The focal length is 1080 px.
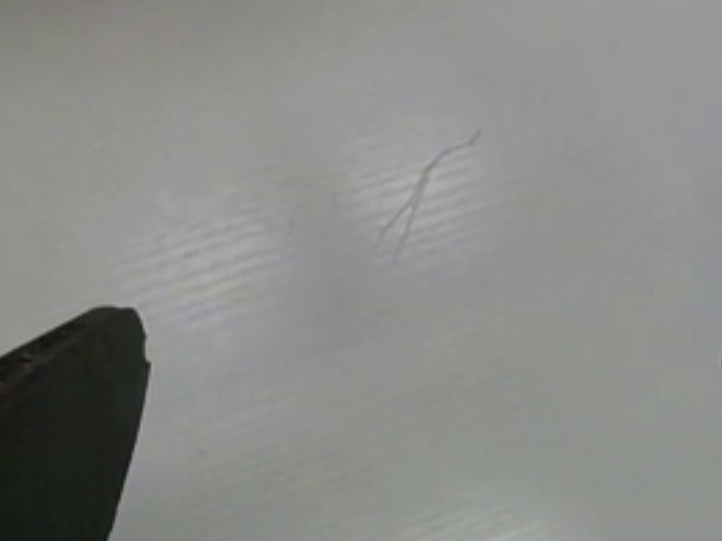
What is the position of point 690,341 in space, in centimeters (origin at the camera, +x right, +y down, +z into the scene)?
(13.1, 2.8, 41.7)

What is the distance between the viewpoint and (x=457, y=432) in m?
0.376

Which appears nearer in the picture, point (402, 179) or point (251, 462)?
point (251, 462)

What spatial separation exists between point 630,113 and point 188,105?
0.179m

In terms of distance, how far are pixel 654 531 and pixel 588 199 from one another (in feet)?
0.419

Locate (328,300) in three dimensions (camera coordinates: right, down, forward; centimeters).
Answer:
(-1.0, 1.0, 36.8)

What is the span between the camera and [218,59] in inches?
14.59

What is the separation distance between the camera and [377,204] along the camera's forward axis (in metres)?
0.381

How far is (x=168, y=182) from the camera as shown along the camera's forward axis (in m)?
0.357

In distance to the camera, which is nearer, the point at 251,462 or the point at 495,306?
the point at 251,462

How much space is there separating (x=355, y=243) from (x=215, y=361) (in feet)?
0.207

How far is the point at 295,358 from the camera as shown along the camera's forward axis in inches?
14.20

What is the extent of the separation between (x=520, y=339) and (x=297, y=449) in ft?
0.301

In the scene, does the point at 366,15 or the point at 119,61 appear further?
the point at 366,15

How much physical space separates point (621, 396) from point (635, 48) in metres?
0.145

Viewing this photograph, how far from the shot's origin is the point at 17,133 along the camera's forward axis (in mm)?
343

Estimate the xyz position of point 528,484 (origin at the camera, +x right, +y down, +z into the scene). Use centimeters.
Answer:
(6.0, 7.6, 38.2)

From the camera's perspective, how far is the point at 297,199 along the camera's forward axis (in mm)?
371

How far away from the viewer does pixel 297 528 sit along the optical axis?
351 millimetres

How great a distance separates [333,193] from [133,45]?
83mm

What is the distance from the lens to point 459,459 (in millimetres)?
374
